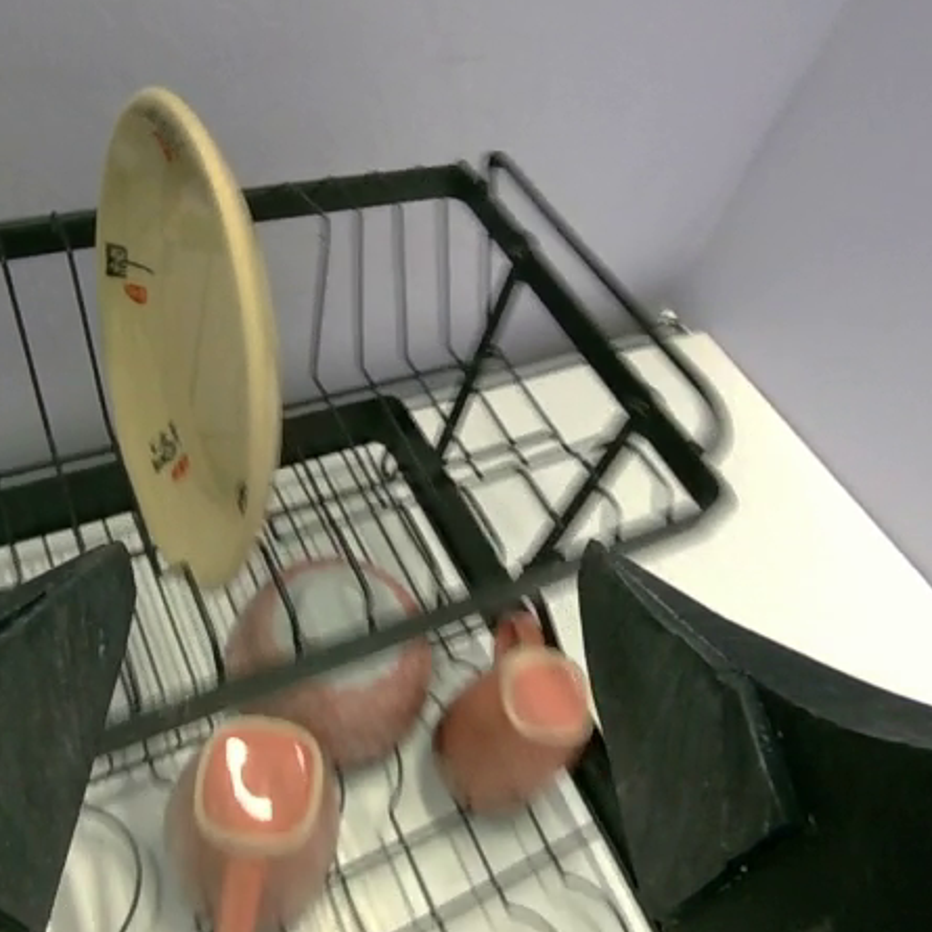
Does the pink mug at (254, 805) lie within pixel columns width / 2 to width? no
Say the pink mug is blown rightward. Does it drift toward the middle or the edge of the image? the middle
Which border of the image, left or right, is nearer to the plate at (185, 296)? left
